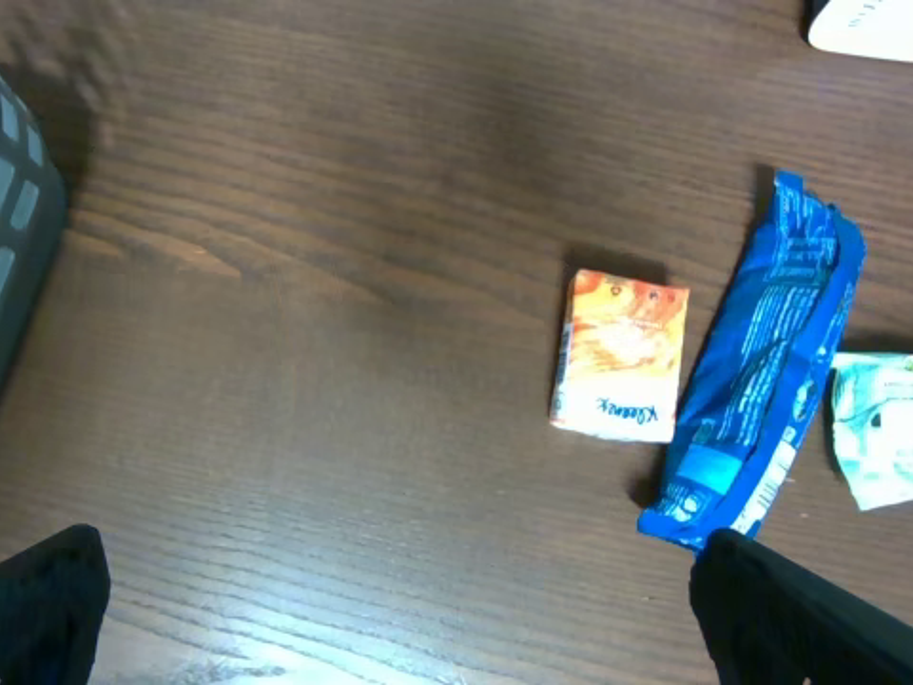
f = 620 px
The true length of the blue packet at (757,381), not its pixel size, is 18 cm.
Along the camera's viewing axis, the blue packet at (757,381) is 28 cm out.
